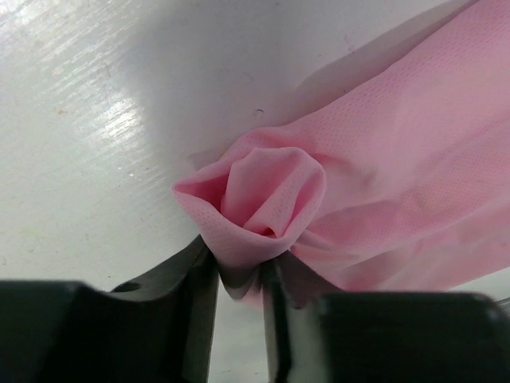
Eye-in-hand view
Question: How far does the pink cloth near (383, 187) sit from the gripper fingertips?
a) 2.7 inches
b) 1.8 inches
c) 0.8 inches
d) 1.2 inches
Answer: a) 2.7 inches

